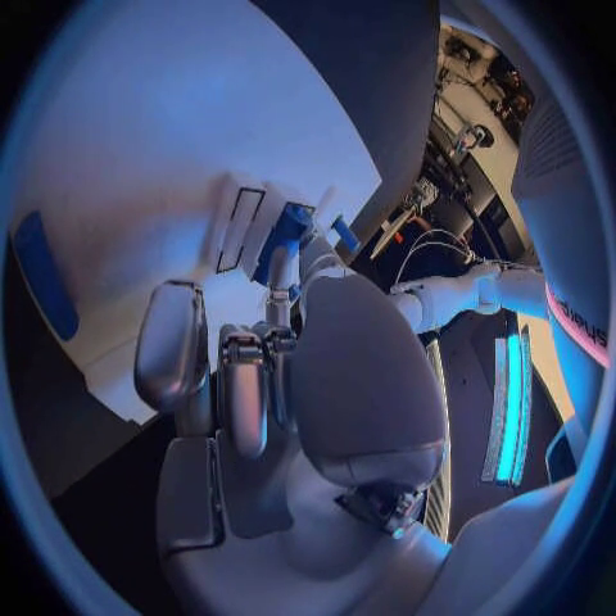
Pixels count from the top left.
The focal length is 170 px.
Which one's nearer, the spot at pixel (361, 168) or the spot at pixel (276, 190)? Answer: The spot at pixel (276, 190)
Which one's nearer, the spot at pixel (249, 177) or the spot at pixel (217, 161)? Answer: The spot at pixel (217, 161)
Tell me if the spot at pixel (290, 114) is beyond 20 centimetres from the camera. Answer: No
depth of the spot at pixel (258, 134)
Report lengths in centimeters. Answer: Around 7.3 centimetres
